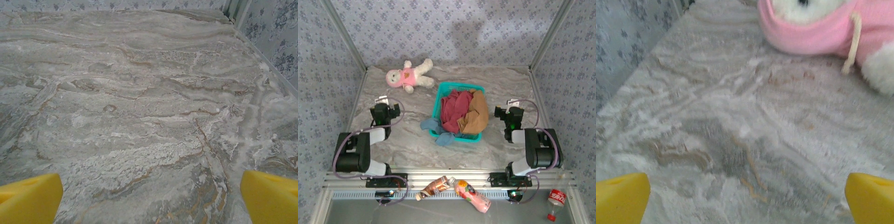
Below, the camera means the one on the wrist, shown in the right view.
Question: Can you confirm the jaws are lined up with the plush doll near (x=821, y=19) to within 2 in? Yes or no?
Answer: no

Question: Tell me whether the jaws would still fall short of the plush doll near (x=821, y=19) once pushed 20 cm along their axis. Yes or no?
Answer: no

